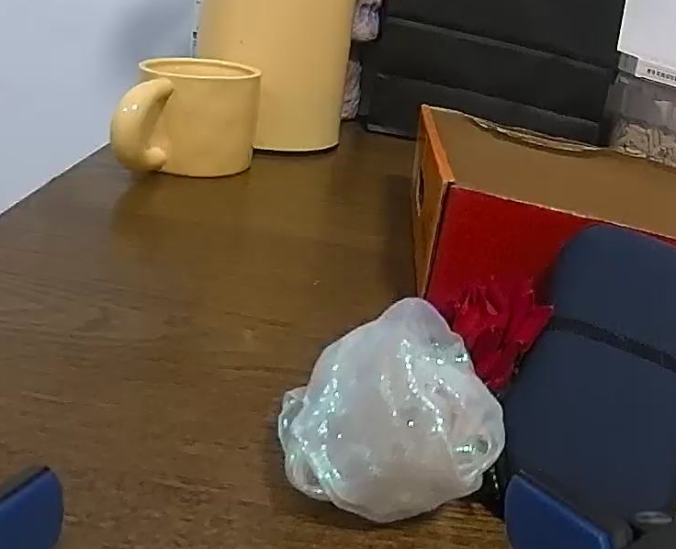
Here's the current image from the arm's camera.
depth reading for point 311,95: 57.2 cm
point 270,257 distance from point 495,433: 20.9 cm
point 495,311 to point 594,61 straight line: 53.1 cm
point 495,311 camera range: 25.2 cm
point 270,257 distance to camera: 38.2 cm
point 665,222 depth (from camera): 52.0 cm
depth to point 108,426: 22.8 cm
point 495,433 camera depth: 20.0 cm
